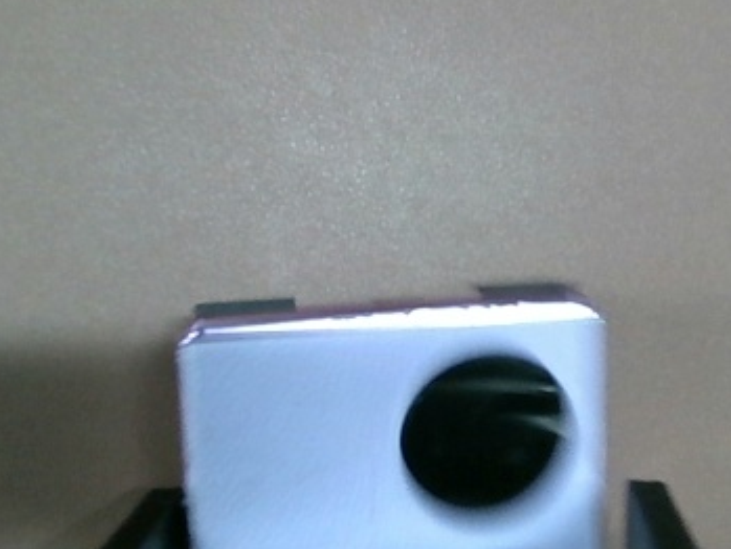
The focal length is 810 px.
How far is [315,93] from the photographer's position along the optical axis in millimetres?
165

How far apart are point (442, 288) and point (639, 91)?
6.5cm

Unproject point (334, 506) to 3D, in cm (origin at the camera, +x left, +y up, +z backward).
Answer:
(0.5, -3.7, -13.5)

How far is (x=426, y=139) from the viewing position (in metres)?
0.17

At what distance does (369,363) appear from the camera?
0.13m

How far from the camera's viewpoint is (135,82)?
6.25 inches

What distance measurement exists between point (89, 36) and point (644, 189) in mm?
120

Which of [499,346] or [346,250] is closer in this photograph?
[499,346]

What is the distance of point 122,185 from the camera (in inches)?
6.24

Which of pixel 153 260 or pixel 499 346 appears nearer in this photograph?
pixel 499 346

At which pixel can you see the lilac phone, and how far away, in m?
[390,495], 0.135 m

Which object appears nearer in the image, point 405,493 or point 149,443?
point 405,493

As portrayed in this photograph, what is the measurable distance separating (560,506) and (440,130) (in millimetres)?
78

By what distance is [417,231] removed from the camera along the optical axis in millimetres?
168

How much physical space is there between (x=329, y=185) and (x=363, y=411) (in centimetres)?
5.2

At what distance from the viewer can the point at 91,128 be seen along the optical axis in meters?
0.16

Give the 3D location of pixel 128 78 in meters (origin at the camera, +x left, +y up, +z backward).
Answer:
(0.045, 0.038, -0.159)

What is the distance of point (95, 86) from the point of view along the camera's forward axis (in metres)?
0.16
